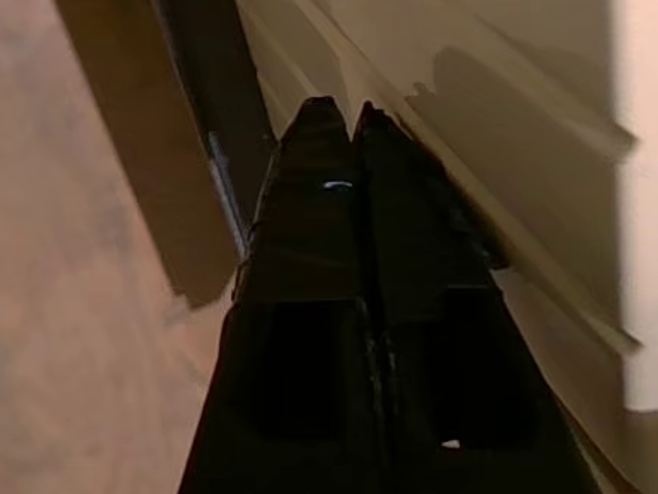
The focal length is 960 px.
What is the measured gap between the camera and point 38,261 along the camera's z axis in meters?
0.556

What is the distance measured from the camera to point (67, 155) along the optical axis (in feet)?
1.713

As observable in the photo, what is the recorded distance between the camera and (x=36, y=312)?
0.575 m

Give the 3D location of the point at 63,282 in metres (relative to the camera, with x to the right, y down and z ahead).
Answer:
(-0.158, 0.021, 0.570)

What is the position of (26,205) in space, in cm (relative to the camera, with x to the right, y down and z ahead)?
(-16.9, -2.3, 53.1)

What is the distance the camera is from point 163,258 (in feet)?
1.920

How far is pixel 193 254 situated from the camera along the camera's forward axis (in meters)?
0.590

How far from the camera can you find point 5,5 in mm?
463

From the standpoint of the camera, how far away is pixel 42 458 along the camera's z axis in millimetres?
646

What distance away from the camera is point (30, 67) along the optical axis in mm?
487

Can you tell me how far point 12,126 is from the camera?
501mm
